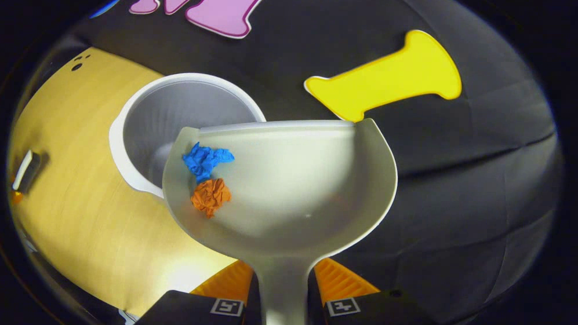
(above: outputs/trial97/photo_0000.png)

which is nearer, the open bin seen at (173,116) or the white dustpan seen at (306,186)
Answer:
The white dustpan.
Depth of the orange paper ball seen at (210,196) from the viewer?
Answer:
~162 millimetres.
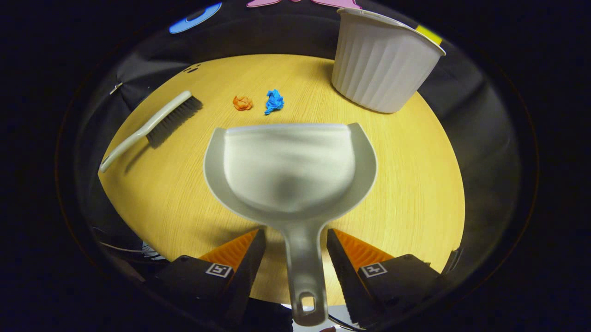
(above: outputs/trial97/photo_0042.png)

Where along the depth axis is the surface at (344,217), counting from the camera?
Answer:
~175 millimetres.
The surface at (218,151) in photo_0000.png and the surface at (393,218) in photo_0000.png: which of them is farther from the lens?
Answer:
The surface at (393,218) in photo_0000.png.
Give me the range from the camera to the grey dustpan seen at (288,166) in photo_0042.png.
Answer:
~195 millimetres.
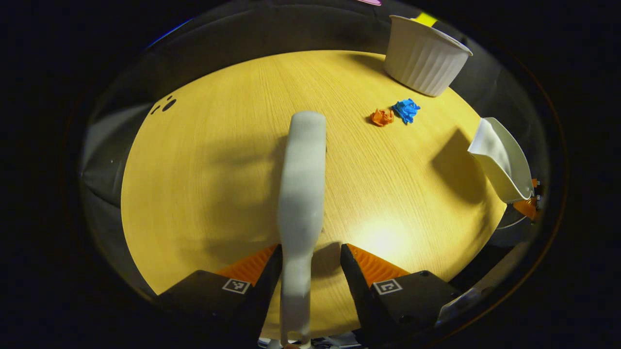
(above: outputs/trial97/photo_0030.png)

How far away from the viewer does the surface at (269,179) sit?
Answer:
~176 millimetres.
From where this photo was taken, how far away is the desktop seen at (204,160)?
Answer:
~185 millimetres.
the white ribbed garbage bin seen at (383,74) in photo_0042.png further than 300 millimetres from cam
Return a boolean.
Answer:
False
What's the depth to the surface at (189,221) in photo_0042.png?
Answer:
~156 millimetres.
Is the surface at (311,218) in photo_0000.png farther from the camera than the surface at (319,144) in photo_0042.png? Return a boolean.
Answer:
False
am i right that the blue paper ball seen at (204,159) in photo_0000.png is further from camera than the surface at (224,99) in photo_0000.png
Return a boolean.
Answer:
False
